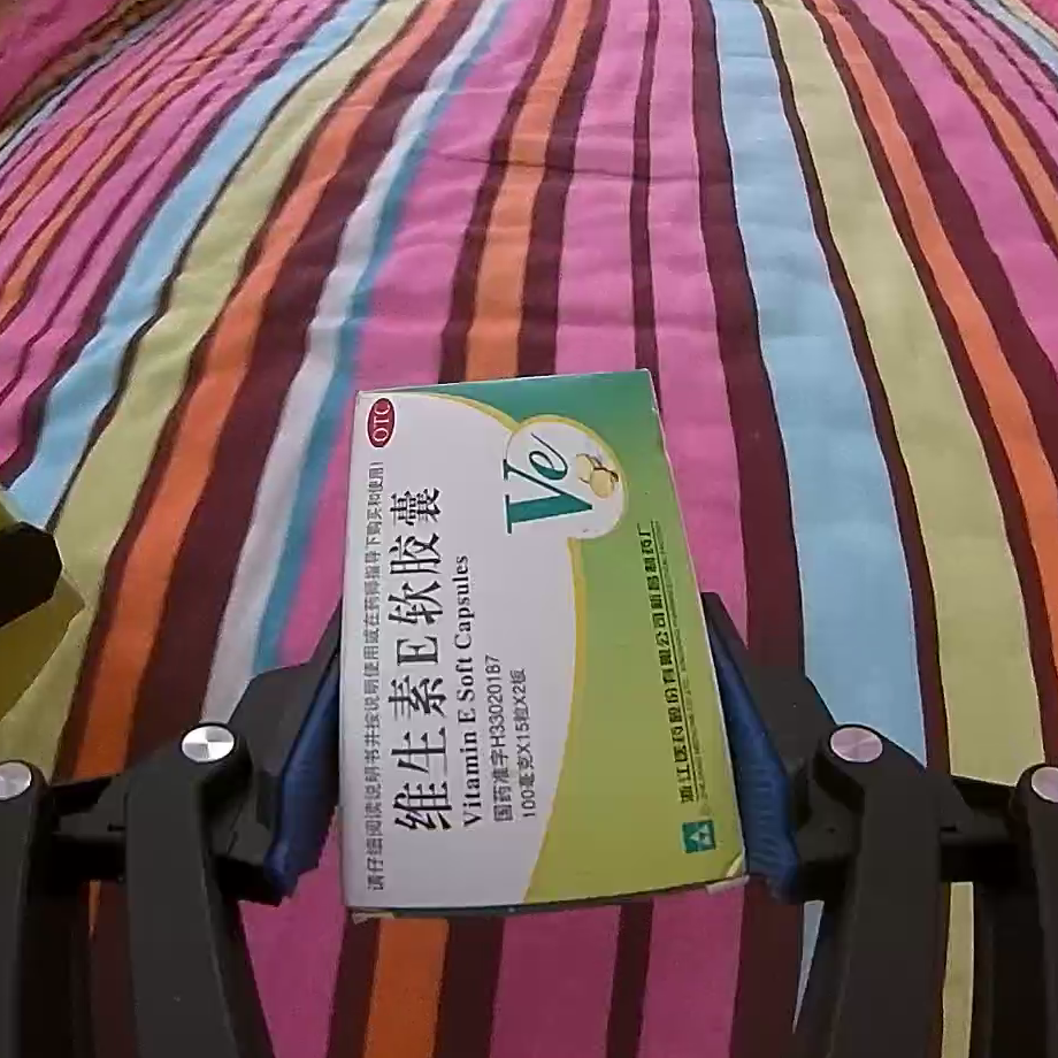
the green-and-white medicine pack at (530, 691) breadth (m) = 0.050
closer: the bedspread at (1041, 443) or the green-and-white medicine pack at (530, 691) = green-and-white medicine pack
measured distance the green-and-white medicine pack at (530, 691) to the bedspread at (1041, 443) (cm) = 19.8
